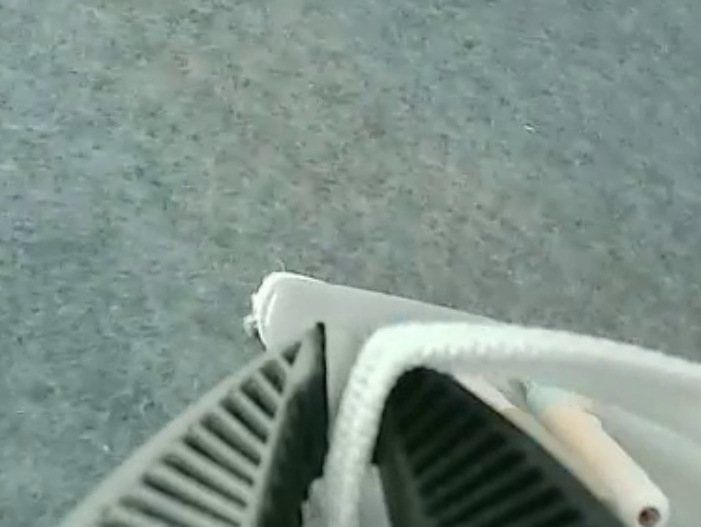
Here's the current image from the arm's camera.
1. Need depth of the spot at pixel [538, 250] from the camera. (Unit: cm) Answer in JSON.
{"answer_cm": 36.9}
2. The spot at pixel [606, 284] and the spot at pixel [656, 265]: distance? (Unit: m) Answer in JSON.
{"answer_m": 0.030}
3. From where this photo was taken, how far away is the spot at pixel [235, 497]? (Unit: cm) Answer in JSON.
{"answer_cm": 9.9}
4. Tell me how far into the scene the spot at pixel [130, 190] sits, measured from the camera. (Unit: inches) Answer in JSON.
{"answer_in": 13.5}
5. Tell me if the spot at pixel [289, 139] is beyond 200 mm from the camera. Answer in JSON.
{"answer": true}
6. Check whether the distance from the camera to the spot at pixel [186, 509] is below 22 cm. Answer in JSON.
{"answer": true}
